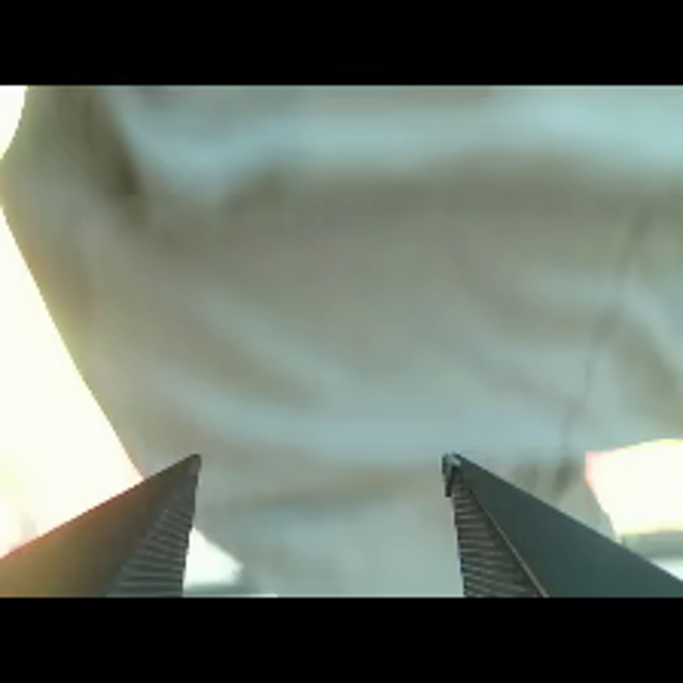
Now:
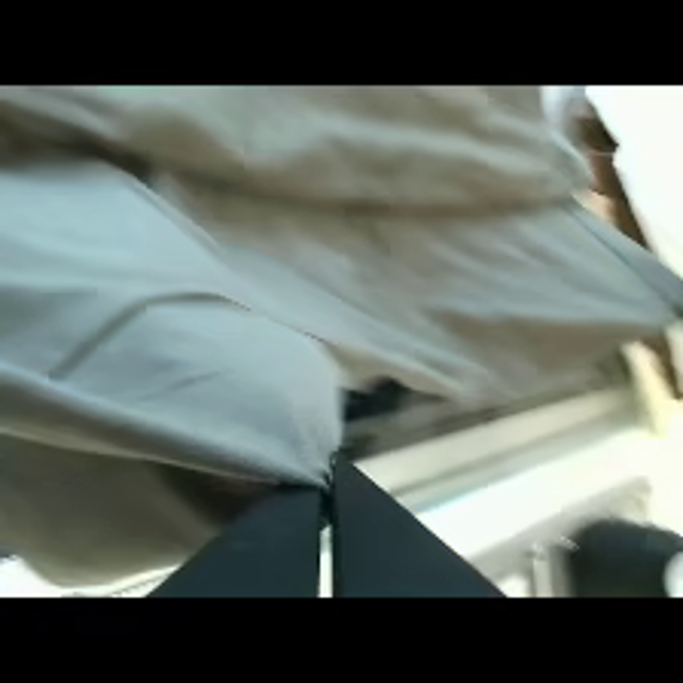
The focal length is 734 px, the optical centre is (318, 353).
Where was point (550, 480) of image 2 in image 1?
out of view
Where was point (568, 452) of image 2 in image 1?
out of view
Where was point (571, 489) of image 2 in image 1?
out of view
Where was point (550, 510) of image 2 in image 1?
out of view
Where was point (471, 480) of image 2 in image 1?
out of view
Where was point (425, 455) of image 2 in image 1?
out of view
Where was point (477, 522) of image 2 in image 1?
out of view
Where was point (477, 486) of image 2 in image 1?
out of view
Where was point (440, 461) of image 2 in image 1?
out of view
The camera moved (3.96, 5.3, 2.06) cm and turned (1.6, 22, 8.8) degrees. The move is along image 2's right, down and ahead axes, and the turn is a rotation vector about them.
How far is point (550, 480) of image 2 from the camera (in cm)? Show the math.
Same point in image 1: out of view, so can't triangulate
Depth ≈ 60.1 cm
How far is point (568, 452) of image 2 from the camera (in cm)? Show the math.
Same point in image 1: out of view, so can't triangulate
Depth ≈ 61.9 cm
